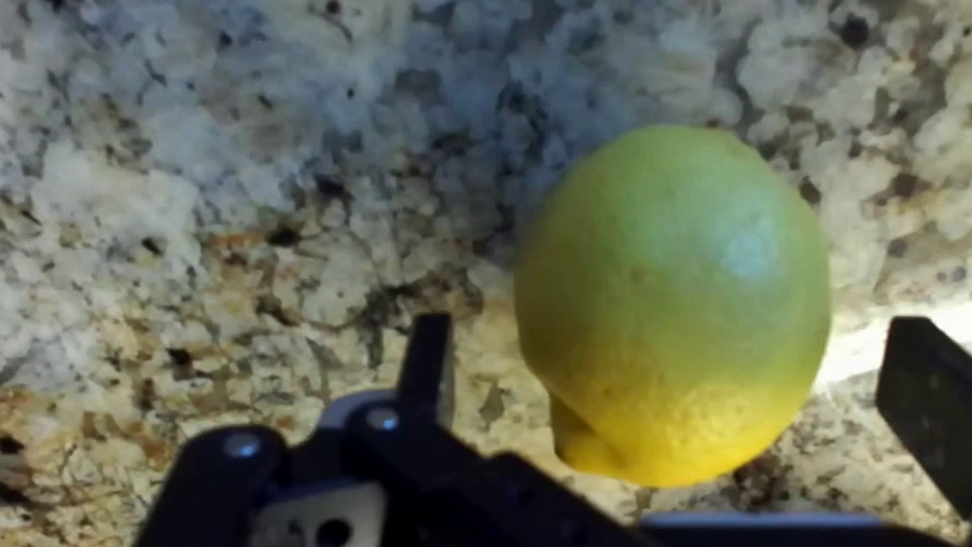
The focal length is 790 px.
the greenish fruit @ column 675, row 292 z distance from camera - 5 in
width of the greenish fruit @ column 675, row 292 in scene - 2 in
